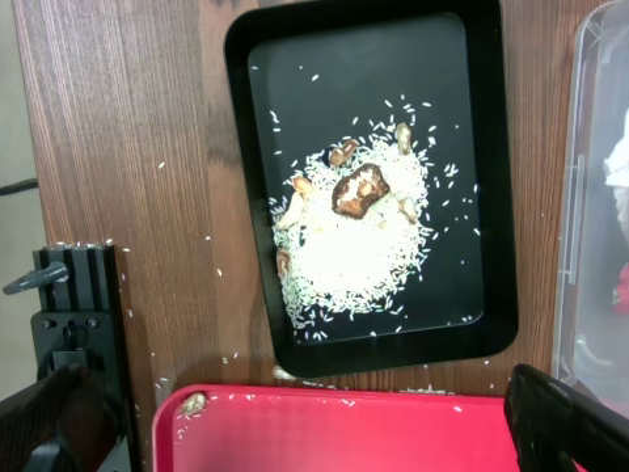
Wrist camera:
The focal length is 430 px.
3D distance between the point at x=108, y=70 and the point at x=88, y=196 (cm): 10.0
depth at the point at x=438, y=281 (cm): 35.3
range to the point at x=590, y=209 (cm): 33.7
